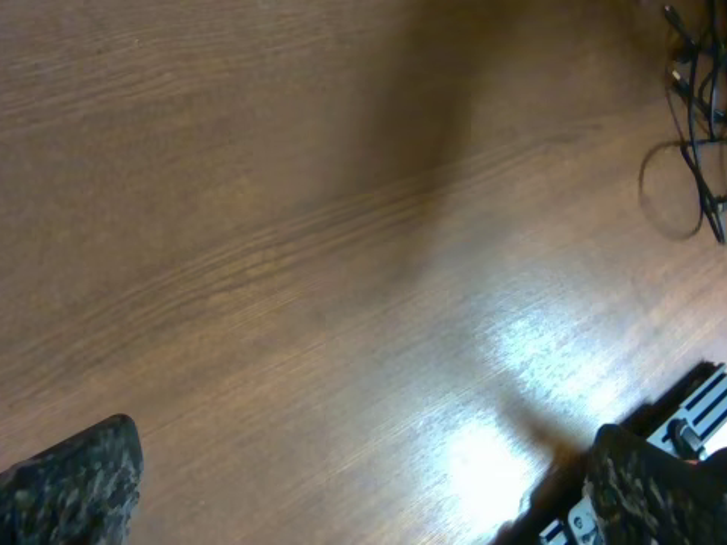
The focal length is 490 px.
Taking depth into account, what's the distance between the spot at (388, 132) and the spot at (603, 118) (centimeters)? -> 28.7
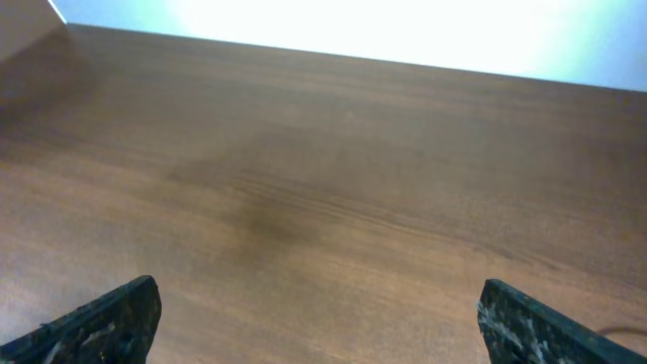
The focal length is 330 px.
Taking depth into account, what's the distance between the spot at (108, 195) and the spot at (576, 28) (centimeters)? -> 85.5
